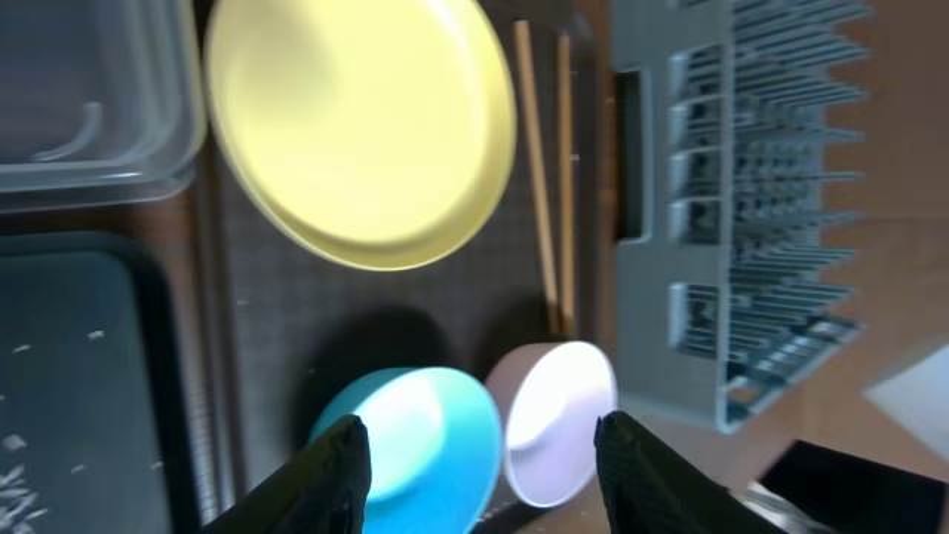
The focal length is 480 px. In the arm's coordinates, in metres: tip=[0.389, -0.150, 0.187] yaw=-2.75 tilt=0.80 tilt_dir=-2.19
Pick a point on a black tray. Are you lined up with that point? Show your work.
Black tray: at (315, 321)
Going straight down, the gripper lands at: (225, 312)
Error right in the picture ≈ 0.046 m
Error up in the picture ≈ -0.009 m
Picture right, in the arm's axes = (cos(yaw), sin(yaw)) = (cos(-2.75), sin(-2.75)) = (-0.924, -0.382)
Picture up, in the arm's axes = (-sin(yaw), cos(yaw)) = (0.382, -0.924)
Move = error right * picture right + error up * picture up = 0.046 * (-0.924, -0.382) + (-0.009) * (0.382, -0.924) = (-0.046, -0.009) m
Target = tip + move = (0.389, -0.150) + (-0.046, -0.009) = (0.343, -0.159) m
Length of the move = sqrt((-0.046)^2 + (-0.009)^2) = 0.047 m
Lined up (within 0.02 m)? 0.047 >= 0.02, so no
